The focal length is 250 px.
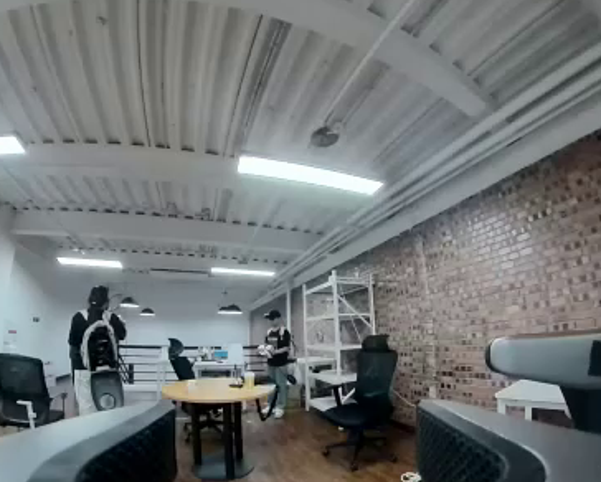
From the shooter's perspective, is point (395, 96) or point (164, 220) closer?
point (395, 96)

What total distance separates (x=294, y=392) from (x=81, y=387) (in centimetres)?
296.2

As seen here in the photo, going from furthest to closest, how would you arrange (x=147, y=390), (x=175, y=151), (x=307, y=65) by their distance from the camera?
(x=147, y=390) → (x=175, y=151) → (x=307, y=65)

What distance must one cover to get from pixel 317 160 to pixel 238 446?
2.923 m

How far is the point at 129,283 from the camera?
5129mm

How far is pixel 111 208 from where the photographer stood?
316.8cm

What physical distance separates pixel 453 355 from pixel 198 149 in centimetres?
310.4

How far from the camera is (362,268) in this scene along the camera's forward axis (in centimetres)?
351.1

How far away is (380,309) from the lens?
2.973m

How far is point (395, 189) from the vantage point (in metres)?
2.351

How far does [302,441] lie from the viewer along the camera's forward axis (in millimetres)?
2093

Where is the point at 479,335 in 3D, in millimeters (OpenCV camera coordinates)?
(1539, 755, 1751)

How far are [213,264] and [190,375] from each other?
11.445 feet

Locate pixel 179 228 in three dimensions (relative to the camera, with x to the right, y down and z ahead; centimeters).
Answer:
(-180.8, -22.4, 354.0)

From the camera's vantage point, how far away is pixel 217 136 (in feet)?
7.264

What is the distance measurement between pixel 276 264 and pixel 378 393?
4.423 metres

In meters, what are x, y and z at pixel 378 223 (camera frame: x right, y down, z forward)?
(1.057, -0.250, 3.324)

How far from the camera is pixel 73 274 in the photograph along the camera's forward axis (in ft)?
15.295

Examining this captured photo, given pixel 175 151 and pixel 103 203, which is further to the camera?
pixel 103 203

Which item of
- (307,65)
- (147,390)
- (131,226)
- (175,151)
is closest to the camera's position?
(307,65)

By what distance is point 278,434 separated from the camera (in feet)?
7.480

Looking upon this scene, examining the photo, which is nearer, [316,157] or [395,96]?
[395,96]

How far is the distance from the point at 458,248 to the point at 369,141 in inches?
51.99
